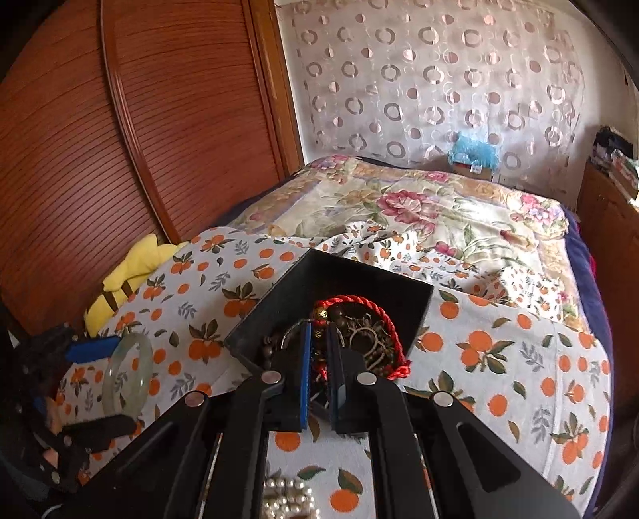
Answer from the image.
1. The point at (251,379) further away than the point at (385,363)? Yes or no?
No
2. Which of the point at (497,285) and the point at (172,118) is the camera farther from?
The point at (172,118)
3. Quick one: the point at (212,327) nearer the lens than the point at (258,218)? Yes or no?
Yes
4. The point at (258,218) to the point at (212,327), how far?
67.0 centimeters
5. Is the point at (361,125) more than 400 centimeters from where the picture was taken? Yes or no?
No
6. How far are the point at (497,285) and the point at (385,363) from each other?
45.3 centimeters
7. What's the 3D distance the point at (251,379) to the point at (172,118)?
97.3 centimeters
